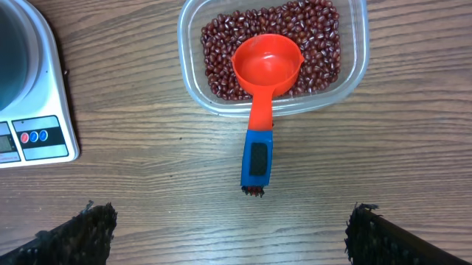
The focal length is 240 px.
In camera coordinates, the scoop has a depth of 24 cm.
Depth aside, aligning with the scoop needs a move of 3 cm to the right and 4 cm up.
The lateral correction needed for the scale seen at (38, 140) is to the left.
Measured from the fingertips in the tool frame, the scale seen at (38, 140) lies 26 cm to the left, 7 cm down and 20 cm forward.
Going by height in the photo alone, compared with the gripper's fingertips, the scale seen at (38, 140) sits higher.
